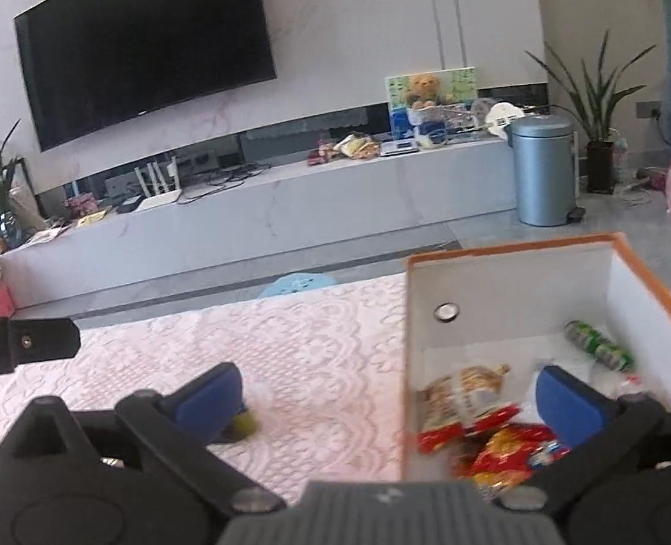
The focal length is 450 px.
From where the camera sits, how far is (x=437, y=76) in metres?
1.795

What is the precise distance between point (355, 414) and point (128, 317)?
1.513 meters

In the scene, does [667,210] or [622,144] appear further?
[622,144]

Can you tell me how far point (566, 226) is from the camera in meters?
1.589

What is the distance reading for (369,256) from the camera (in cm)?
171.8

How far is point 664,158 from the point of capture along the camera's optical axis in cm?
193.6

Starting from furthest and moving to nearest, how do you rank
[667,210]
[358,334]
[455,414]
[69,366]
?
[667,210] → [69,366] → [358,334] → [455,414]

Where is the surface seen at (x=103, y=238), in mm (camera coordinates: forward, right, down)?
(1860, -1043, -142)

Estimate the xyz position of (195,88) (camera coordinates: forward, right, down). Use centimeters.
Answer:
(173.1, -59.8, -74.8)

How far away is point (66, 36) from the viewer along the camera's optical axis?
157.7cm

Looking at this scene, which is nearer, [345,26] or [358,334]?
[358,334]

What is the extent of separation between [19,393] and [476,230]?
5.210 ft

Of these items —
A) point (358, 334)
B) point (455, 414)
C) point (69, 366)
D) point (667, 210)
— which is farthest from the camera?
point (667, 210)

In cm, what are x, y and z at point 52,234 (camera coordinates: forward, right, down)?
(190.9, -137.9, -17.4)

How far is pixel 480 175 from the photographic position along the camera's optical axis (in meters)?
1.743

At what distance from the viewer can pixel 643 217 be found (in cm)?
150.6

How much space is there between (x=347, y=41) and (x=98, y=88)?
1.106 m

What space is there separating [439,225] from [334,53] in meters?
0.849

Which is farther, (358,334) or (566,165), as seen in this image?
(566,165)

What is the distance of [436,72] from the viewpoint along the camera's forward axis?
5.879 ft

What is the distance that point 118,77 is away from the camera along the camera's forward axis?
168.7cm

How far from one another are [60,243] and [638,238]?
7.954 ft

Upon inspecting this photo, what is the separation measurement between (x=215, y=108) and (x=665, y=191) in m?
1.949
